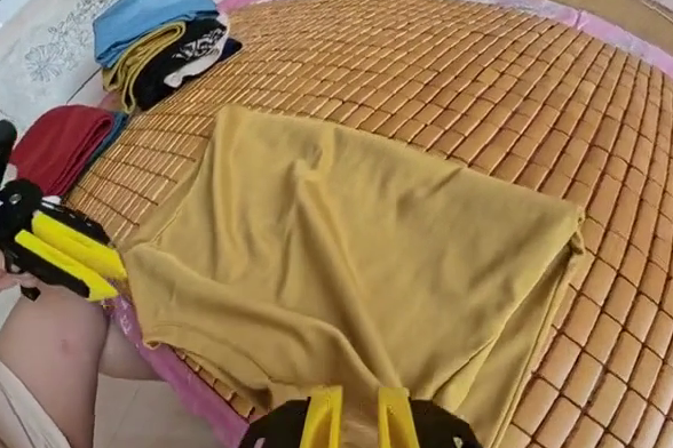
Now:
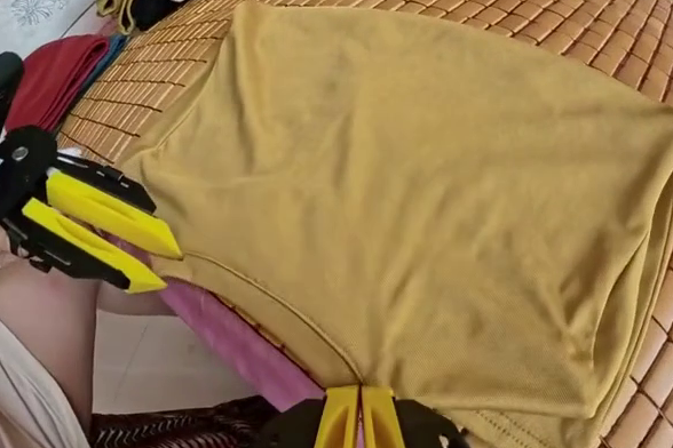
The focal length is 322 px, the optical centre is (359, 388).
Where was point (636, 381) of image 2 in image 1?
[528, 433]
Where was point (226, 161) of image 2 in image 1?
[204, 267]
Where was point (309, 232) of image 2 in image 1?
[264, 331]
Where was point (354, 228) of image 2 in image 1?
[295, 328]
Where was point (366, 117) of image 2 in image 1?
[307, 234]
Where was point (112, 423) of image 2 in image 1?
out of view
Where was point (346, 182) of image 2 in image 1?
[290, 290]
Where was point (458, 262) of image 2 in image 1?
[369, 352]
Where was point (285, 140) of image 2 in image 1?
[248, 252]
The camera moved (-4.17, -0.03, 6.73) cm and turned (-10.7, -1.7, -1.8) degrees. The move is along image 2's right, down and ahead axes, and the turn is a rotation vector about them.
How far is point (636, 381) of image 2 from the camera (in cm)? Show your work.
Match in image 1: (528, 433)
Lens distortion: too large to triangulate
Depth ≈ 15.7 cm
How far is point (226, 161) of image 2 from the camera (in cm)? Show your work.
Match in image 1: (204, 267)
Lens distortion: too large to triangulate
Depth ≈ 21.9 cm
